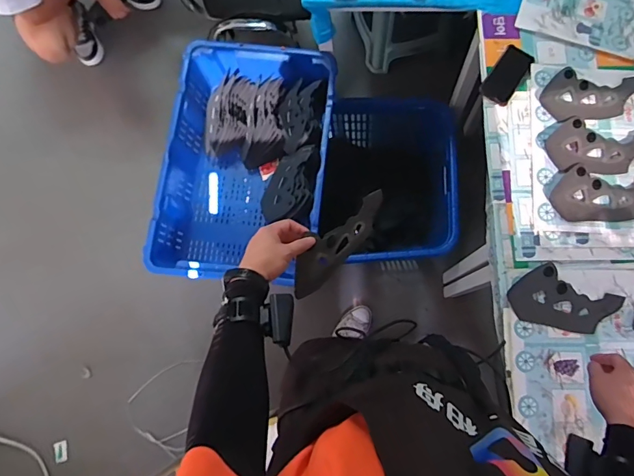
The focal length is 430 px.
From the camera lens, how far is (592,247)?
861 millimetres

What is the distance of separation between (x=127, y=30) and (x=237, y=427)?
80.88 inches

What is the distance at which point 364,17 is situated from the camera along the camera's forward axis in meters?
1.701

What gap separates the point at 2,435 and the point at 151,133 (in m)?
1.238

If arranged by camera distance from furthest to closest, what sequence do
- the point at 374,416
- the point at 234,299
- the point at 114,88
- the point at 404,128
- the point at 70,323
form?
1. the point at 114,88
2. the point at 70,323
3. the point at 404,128
4. the point at 234,299
5. the point at 374,416

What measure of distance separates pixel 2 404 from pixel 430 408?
1844 mm

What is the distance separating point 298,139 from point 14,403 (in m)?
1.434

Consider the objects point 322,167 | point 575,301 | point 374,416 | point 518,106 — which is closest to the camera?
point 374,416

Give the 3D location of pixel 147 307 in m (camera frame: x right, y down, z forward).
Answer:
(-0.658, 0.274, 1.796)

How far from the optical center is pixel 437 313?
64.08 inches

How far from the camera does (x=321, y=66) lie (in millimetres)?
1251

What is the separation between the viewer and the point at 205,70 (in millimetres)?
1350

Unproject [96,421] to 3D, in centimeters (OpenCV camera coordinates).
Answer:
(-80.1, 67.8, 169.7)

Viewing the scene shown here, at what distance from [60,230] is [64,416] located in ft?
2.295

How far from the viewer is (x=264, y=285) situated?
632 millimetres

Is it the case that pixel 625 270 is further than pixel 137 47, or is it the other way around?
pixel 137 47

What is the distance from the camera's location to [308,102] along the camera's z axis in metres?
1.295

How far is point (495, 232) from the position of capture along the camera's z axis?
2.939 feet

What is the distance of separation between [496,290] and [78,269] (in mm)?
1589

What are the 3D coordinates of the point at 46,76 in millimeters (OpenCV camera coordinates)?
(-1087, -657, 1901)

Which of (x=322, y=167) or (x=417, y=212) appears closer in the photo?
(x=322, y=167)

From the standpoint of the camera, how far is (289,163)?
130.5cm

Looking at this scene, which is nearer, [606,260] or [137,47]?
[606,260]
